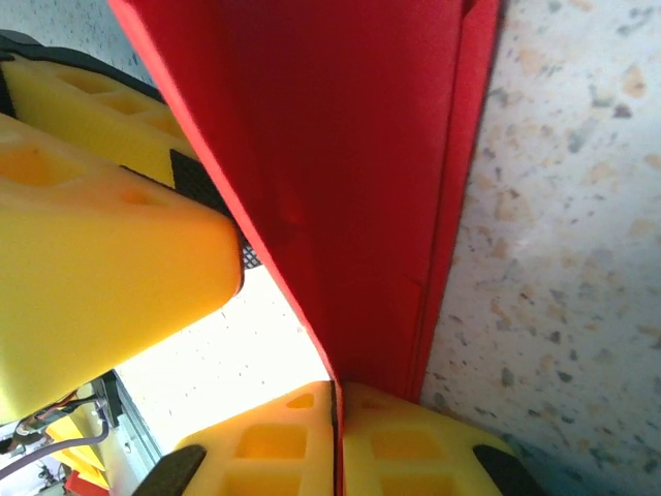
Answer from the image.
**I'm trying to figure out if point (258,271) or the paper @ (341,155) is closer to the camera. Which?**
Between point (258,271) and the paper @ (341,155), the one more in the foreground is the paper @ (341,155).

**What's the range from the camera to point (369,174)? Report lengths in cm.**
In camera coordinates, point (369,174) has a depth of 6.8 centimeters.

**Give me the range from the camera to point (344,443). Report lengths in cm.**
Along the camera's viewing axis, point (344,443) is 6.3 centimeters out.

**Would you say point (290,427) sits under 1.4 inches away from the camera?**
no

